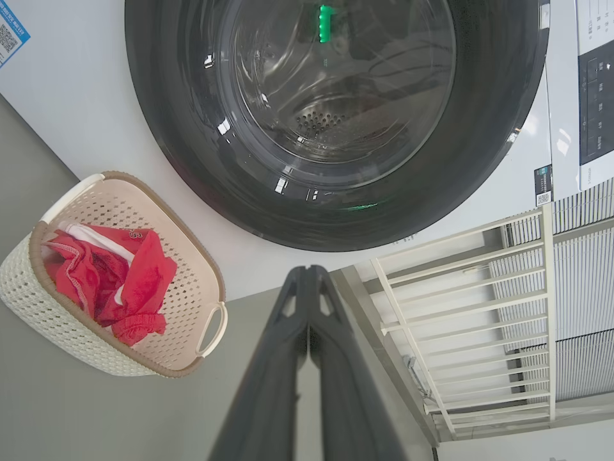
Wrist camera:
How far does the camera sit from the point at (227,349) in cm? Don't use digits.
Seventy-five centimetres
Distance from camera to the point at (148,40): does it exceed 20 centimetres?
Yes
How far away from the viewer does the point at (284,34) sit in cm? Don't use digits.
Forty-two centimetres
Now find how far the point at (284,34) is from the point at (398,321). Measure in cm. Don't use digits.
One hundred eighty-seven centimetres
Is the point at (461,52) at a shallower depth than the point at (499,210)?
Yes
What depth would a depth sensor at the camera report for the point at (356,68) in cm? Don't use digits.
Forty-three centimetres
